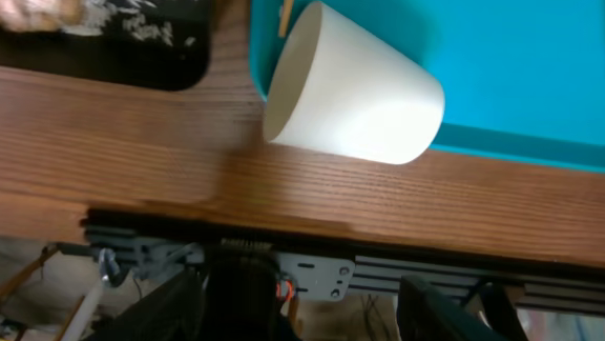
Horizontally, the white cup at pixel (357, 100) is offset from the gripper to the right.
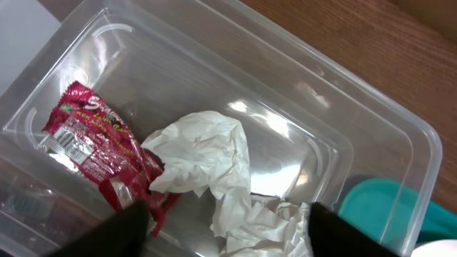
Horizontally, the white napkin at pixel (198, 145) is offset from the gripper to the left.
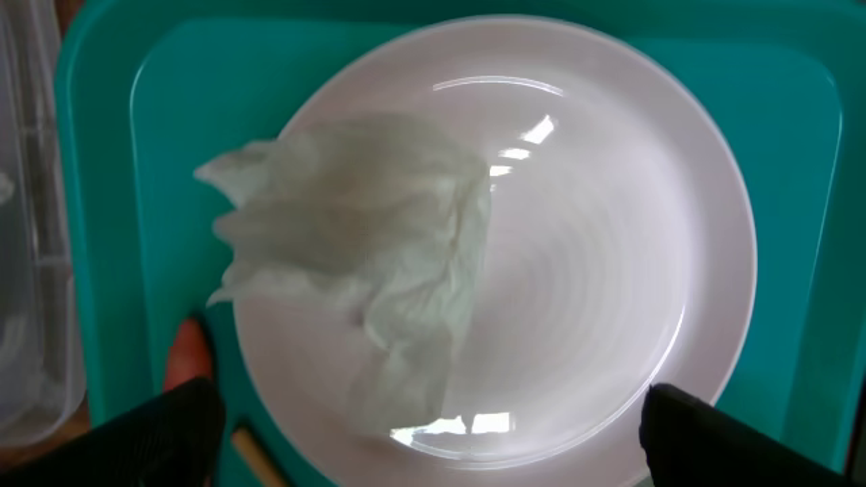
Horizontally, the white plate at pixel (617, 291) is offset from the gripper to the right.
